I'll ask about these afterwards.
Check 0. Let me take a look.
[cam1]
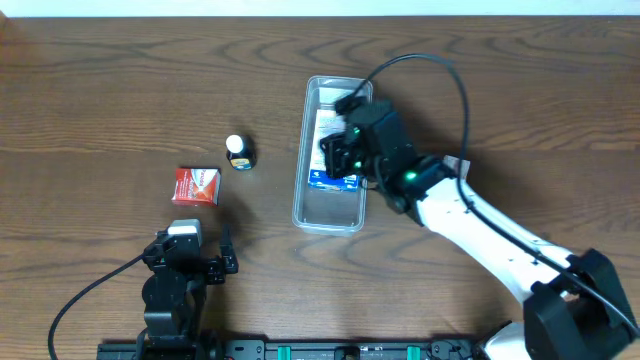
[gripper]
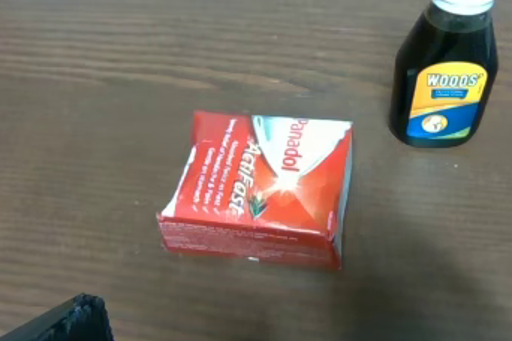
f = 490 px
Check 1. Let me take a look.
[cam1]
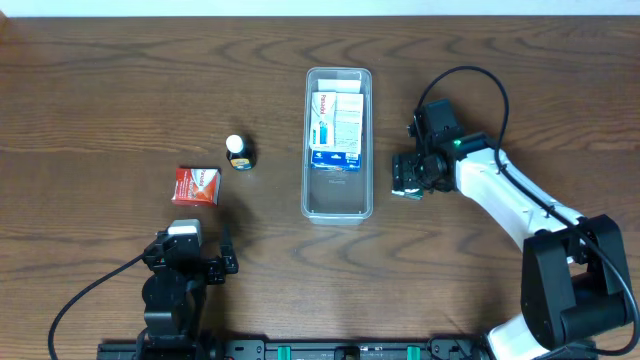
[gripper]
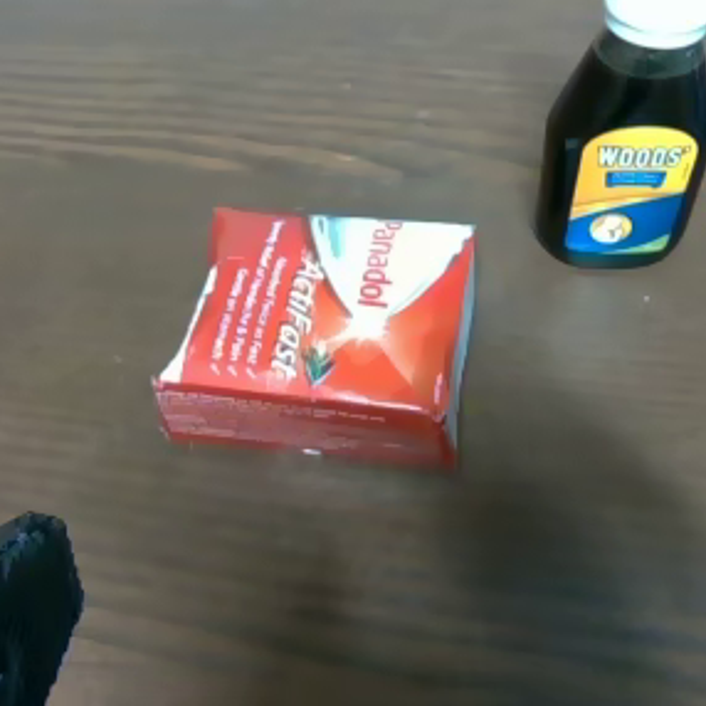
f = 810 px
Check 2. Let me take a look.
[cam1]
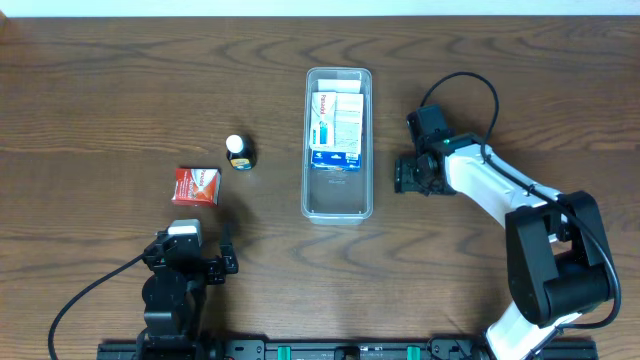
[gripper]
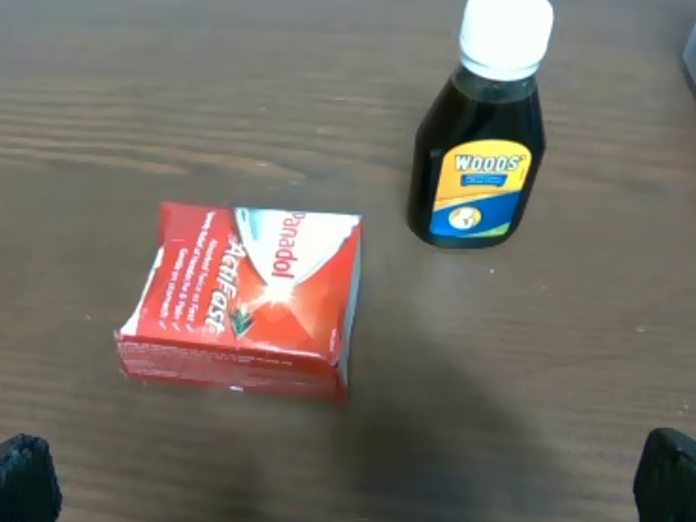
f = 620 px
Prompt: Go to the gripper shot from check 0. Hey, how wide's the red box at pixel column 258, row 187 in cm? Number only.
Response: 7.8

